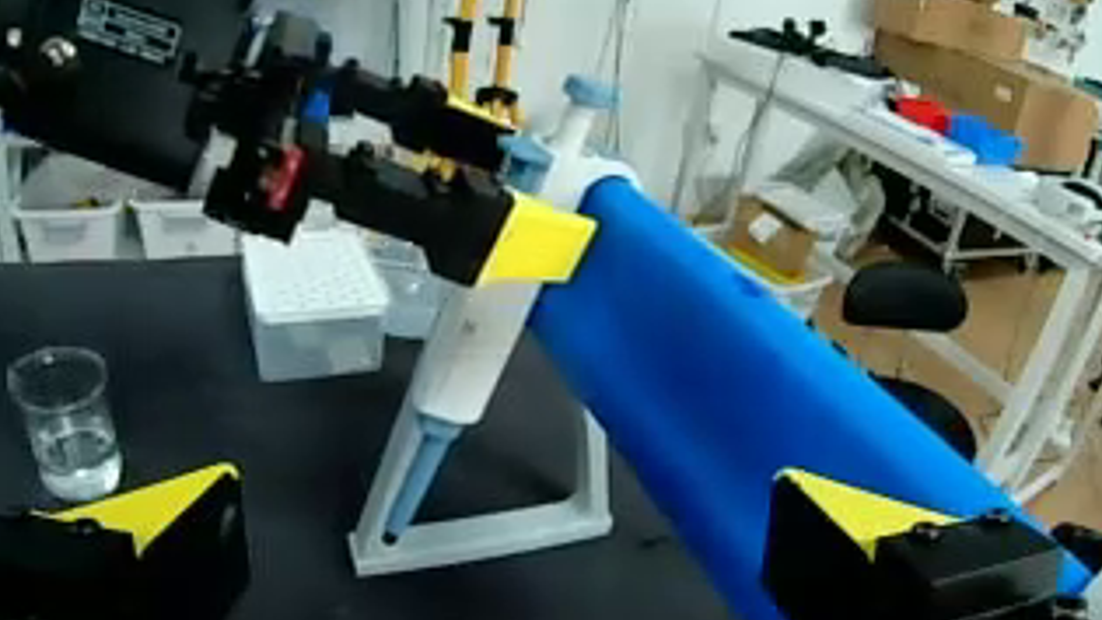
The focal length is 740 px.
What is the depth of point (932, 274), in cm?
135.8
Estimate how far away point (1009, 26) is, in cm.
293.4
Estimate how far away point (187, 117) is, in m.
0.19
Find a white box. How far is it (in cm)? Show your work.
Pixel: (313, 285)
Edges: (251, 312), (387, 295)
Size in pixels = sqrt((387 - 251)**2 + (312 - 295)**2) = 137 px
Physical size ~ 10.7 cm
Distance = focal length * physical size / size in pixels = 740 * 10.7 / 137 = 57.8 cm
